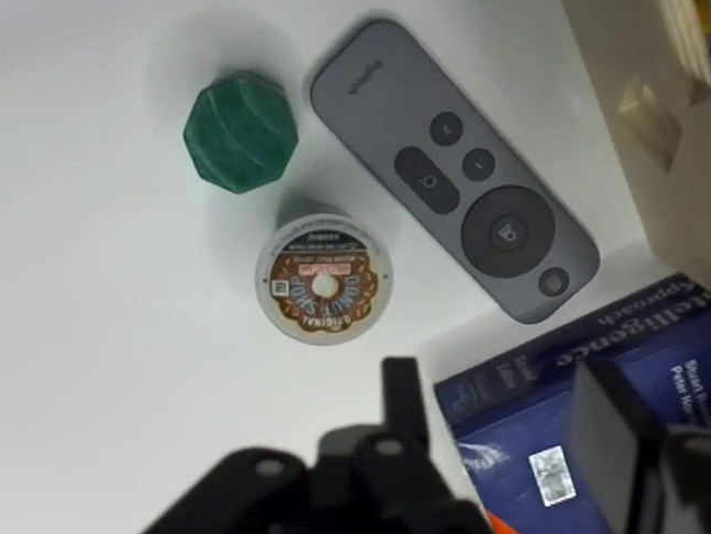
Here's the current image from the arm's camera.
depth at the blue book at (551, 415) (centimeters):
31.8
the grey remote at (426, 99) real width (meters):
0.047
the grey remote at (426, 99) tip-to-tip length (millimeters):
141
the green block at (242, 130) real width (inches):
1.5
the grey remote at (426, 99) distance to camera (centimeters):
31.3
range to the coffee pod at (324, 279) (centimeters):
29.1
